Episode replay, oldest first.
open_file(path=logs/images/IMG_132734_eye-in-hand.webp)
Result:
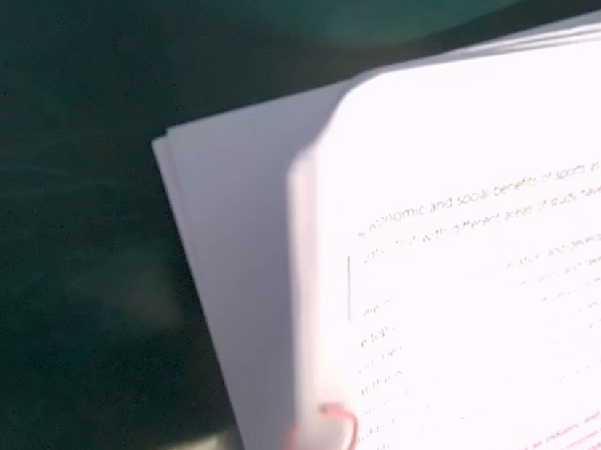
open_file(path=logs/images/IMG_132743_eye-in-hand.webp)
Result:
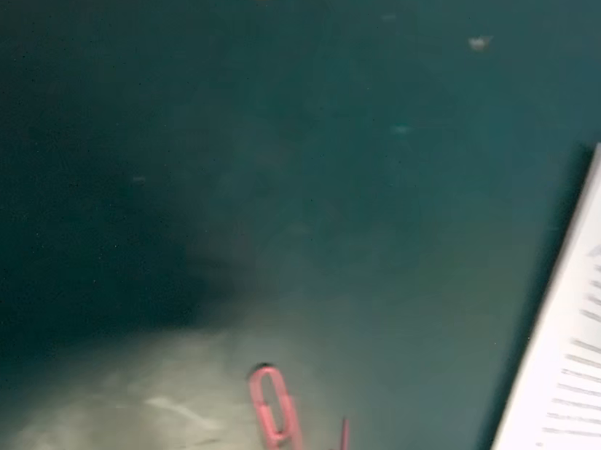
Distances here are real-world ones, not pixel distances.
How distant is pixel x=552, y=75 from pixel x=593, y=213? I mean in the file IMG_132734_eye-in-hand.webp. ~1.5 inches
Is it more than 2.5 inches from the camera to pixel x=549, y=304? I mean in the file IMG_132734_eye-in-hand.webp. yep
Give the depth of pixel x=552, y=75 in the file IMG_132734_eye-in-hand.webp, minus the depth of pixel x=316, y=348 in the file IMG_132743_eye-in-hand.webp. -0.9 inches
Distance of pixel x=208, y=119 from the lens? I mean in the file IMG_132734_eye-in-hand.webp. ~3.6 inches
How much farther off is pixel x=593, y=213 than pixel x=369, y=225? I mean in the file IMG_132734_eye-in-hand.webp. ~0.8 inches
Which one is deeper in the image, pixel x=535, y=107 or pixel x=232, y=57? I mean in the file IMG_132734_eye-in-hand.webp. pixel x=535, y=107
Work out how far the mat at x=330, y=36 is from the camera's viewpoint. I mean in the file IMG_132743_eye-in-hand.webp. ~4.6 inches
